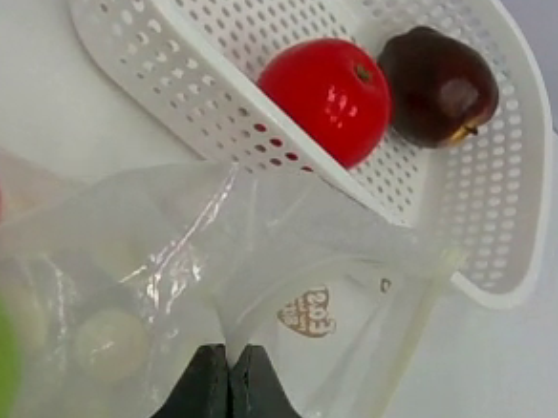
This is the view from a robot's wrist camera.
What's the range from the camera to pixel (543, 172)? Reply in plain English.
Pixel (543, 172) has a depth from the camera of 21.0 in.
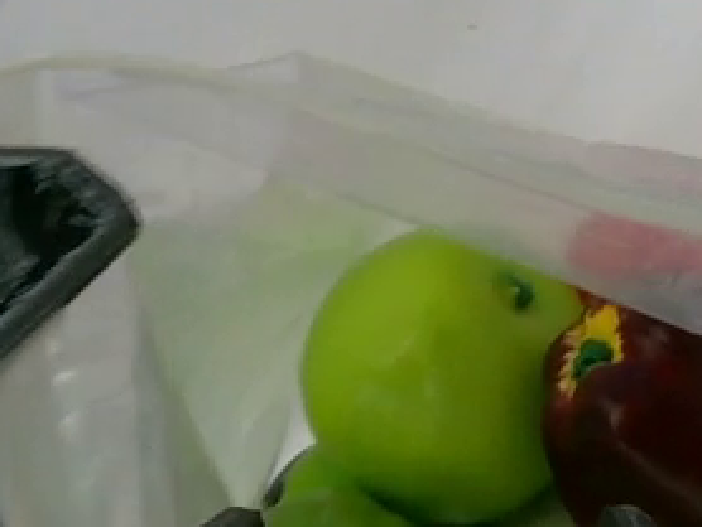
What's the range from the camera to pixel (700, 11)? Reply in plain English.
Pixel (700, 11) has a depth from the camera of 14.7 in.
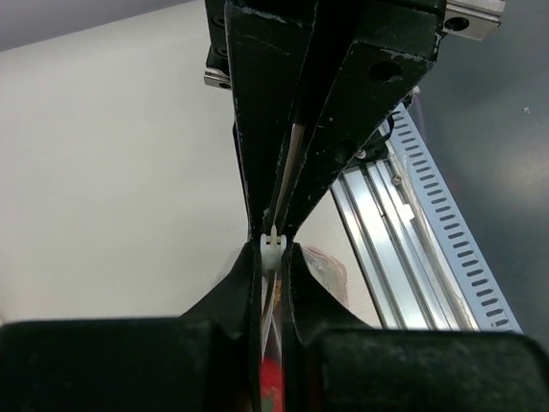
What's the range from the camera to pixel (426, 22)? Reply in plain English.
Pixel (426, 22) has a depth from the camera of 3.6 in.
